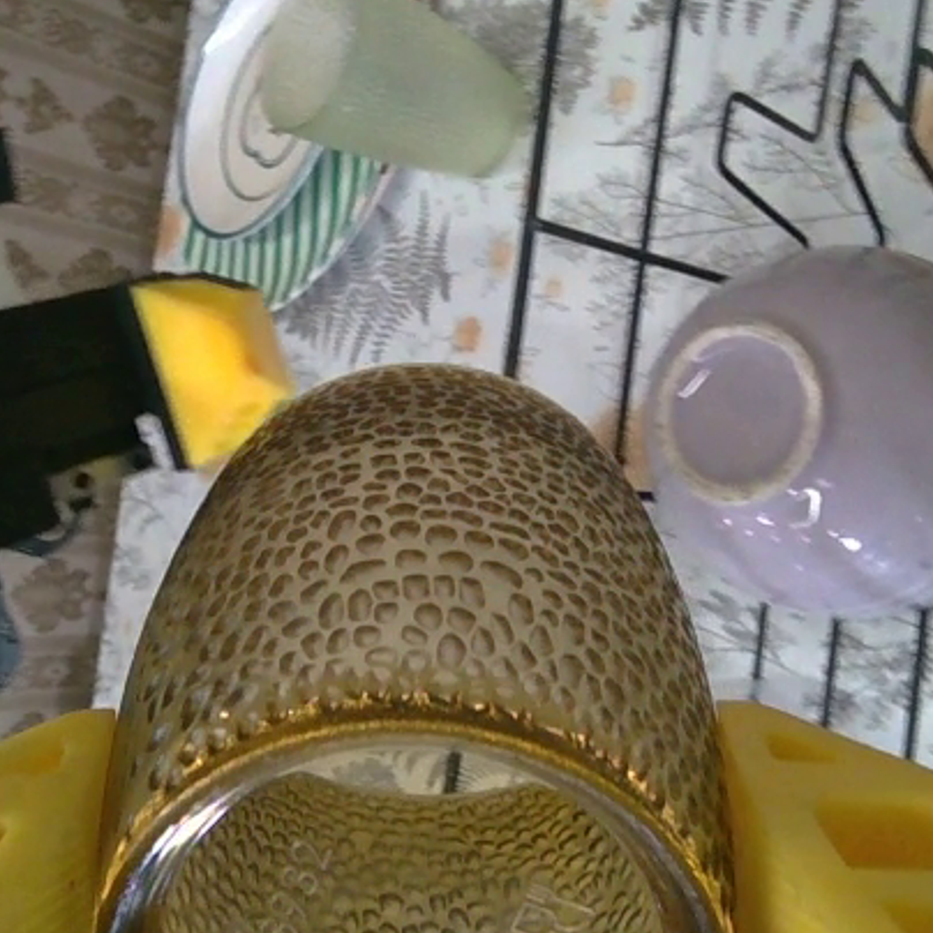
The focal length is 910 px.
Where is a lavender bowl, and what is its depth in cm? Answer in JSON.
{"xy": [846, 412], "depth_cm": 22.7}
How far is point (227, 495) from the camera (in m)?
0.101
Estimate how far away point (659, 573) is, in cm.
9.4
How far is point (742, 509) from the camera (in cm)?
24.5
